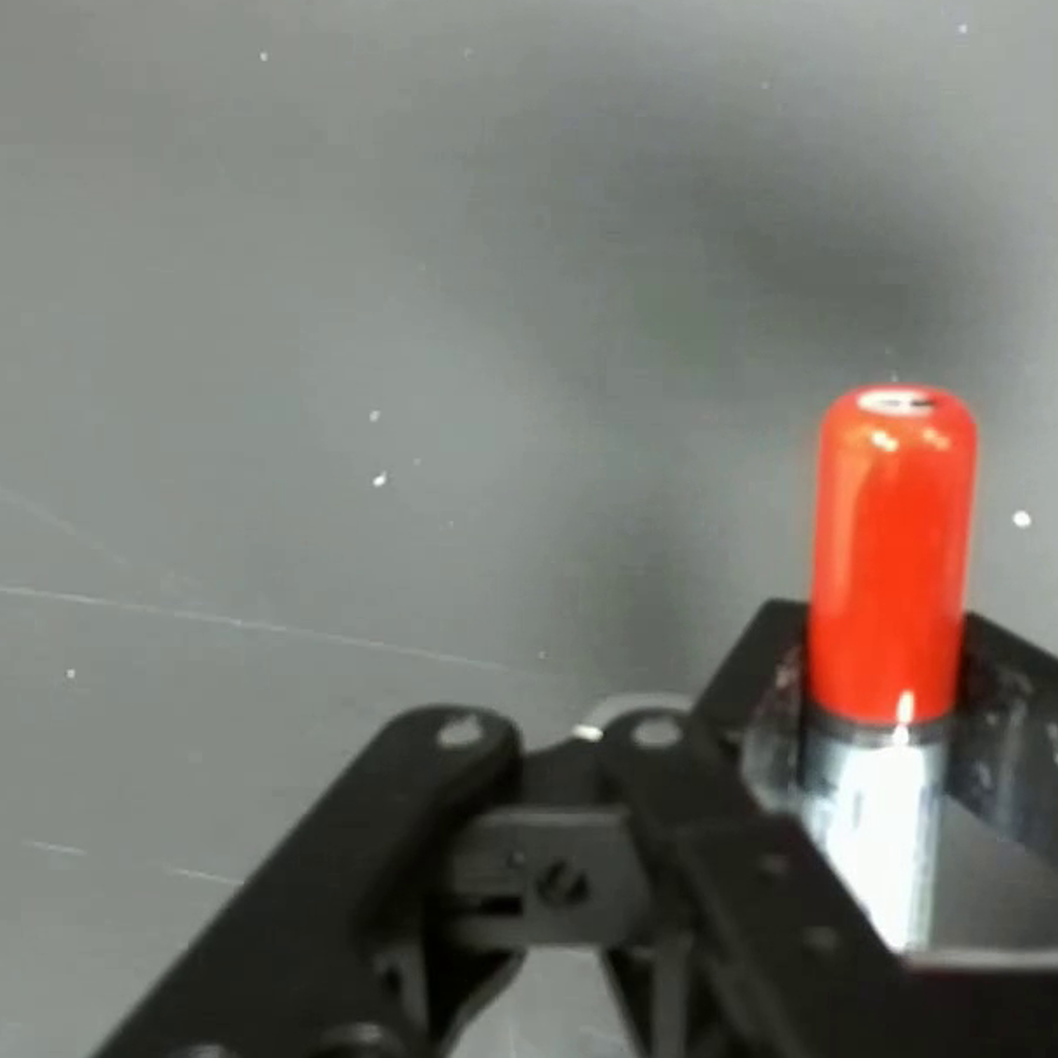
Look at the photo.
Operator: Next: overall length of the red cap.
Robot: 39 millimeters or so.
Operator: I'm about to grab the red cap. How wide is it?
Robot: Approximately 17 millimeters.
